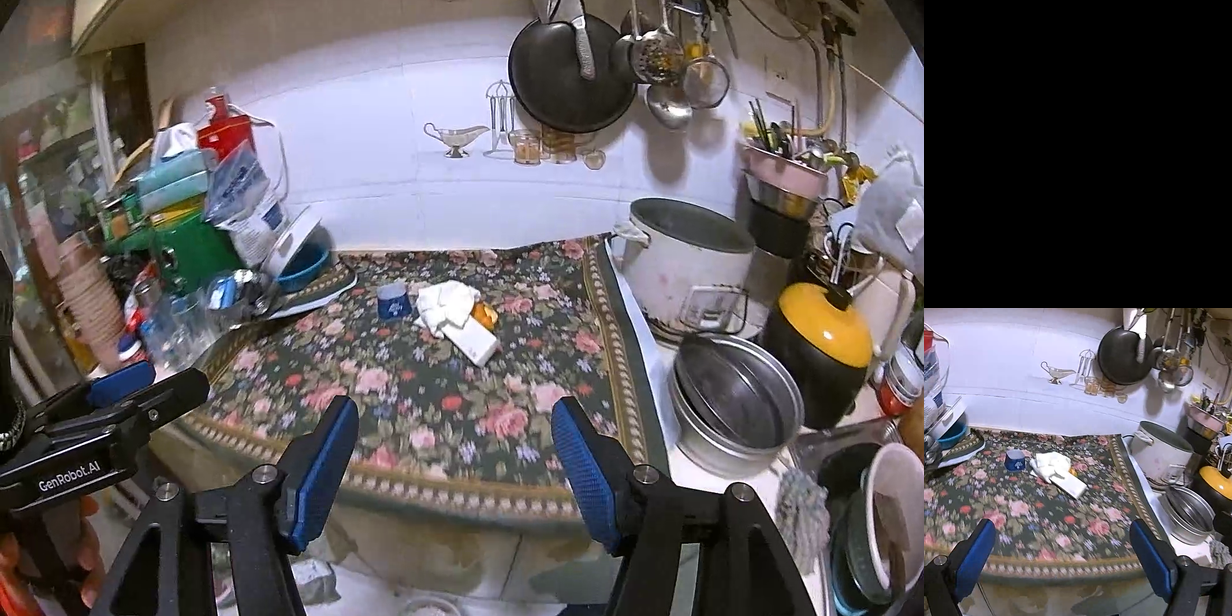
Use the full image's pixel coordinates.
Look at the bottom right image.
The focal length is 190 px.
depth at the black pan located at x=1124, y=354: 53.6 cm
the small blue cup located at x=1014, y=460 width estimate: 6.6 cm
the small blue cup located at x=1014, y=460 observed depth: 56.3 cm
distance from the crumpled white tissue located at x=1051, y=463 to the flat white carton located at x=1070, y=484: 8.5 cm
